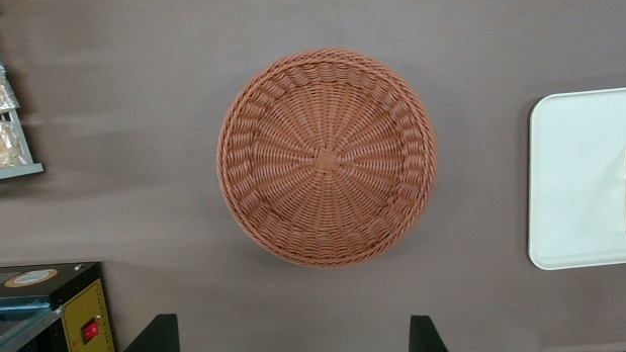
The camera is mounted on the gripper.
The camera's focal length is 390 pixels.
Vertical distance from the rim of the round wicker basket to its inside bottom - 0.05 m
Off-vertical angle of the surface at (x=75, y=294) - 0 deg
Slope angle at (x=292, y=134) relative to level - 1 deg
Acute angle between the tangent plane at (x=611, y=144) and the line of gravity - 90 deg
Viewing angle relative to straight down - 9 deg
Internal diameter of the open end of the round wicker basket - 0.27 m
